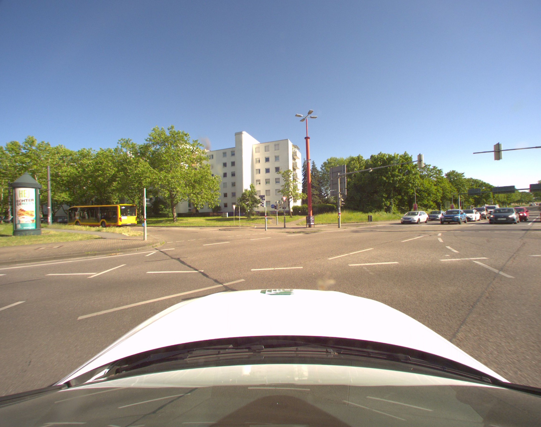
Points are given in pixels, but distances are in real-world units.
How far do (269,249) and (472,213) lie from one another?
28159mm

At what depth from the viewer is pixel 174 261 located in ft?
24.0

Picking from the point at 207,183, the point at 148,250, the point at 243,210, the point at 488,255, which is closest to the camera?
the point at 488,255

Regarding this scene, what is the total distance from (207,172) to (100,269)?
34836 millimetres

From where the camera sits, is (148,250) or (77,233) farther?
(77,233)

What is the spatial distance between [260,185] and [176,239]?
38.8m

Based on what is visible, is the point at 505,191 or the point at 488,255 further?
the point at 505,191

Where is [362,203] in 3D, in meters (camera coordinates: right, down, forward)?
(17.42, -1.67, 39.81)

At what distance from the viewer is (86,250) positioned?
10.4m

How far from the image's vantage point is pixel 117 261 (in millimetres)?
7657

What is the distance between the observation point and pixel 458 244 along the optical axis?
28.5 feet

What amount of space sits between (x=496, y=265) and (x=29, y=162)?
47.8m

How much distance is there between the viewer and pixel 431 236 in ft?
38.8

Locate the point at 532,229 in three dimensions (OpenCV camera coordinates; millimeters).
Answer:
(16234, 1095, 12747)

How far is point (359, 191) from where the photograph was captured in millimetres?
40482

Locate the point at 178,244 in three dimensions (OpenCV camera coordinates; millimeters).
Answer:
(-5689, 1855, 12009)

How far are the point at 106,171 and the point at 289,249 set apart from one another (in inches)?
1356

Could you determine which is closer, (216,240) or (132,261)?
(132,261)

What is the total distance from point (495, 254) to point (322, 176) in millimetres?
72485

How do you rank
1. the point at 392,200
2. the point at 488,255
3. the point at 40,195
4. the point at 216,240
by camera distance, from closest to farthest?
the point at 488,255 < the point at 216,240 < the point at 40,195 < the point at 392,200

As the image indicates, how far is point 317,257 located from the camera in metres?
7.14

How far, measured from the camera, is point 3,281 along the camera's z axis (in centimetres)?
550

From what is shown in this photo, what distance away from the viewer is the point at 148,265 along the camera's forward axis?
6.81m
